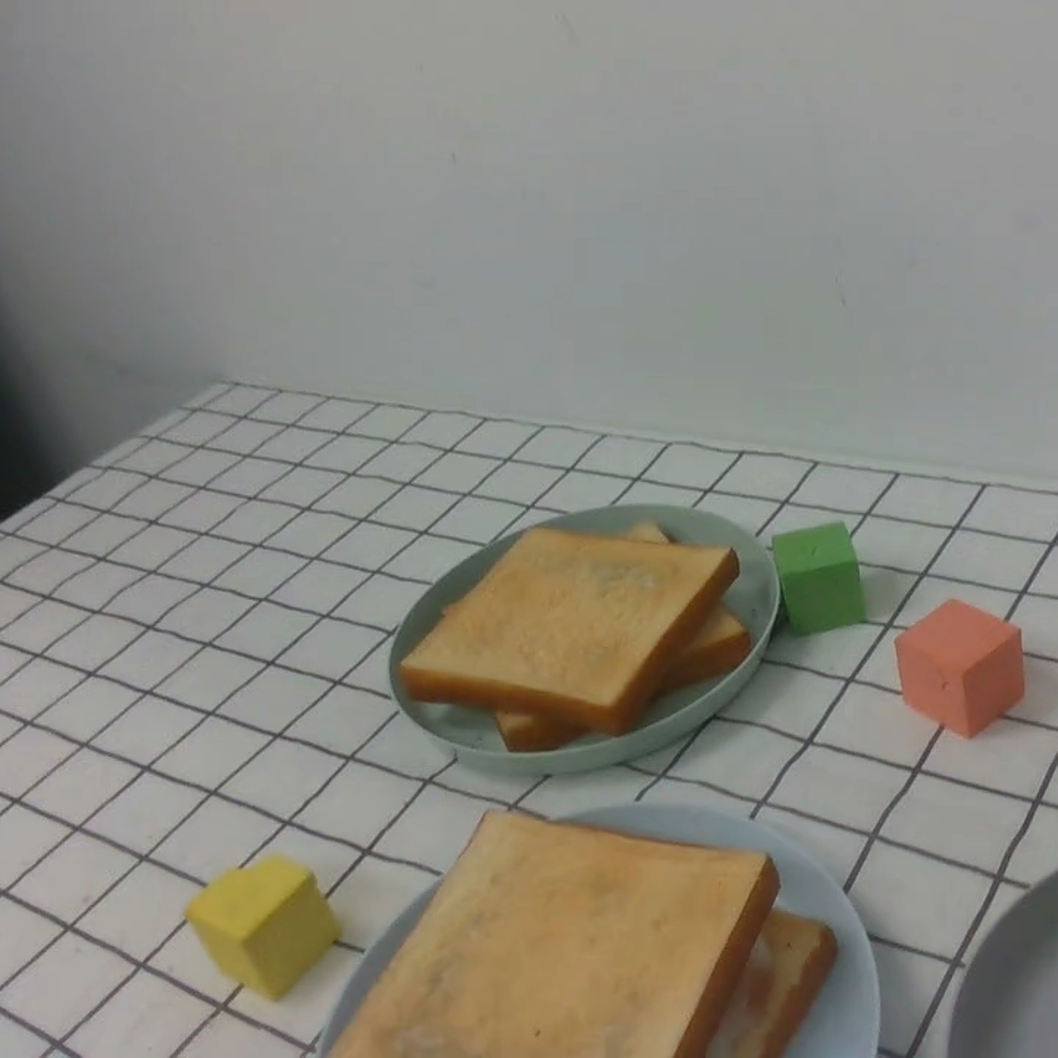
Which way, left or right, should the yellow block at (257, 913) be dragged across the image to reach the grey plate at (1029, 1004)?
[A] right
[B] left
=> [A]
is the yellow block at (257, 913) narrow enough for a gripper opening of 2 cm?
[A] No
[B] Yes
=> [A]
